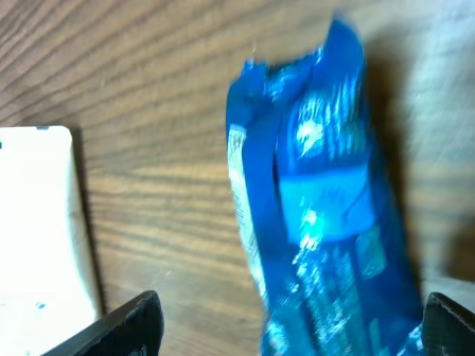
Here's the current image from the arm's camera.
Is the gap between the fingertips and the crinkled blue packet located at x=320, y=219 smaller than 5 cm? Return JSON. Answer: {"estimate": true}
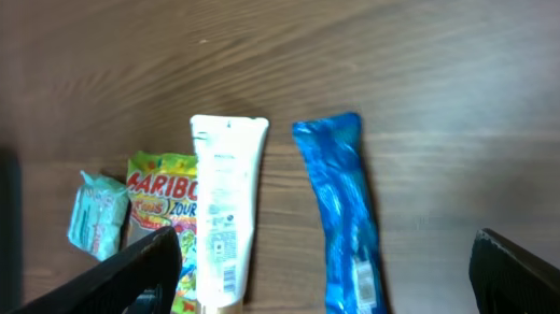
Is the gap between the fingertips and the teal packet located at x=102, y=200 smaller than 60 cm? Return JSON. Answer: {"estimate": true}
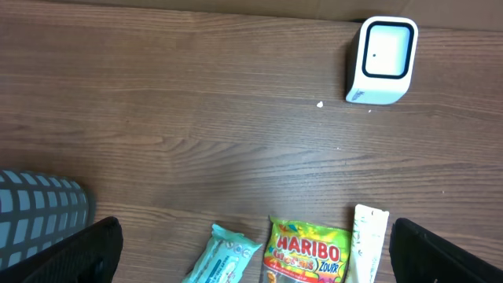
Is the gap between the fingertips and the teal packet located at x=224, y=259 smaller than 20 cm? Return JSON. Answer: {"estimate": false}
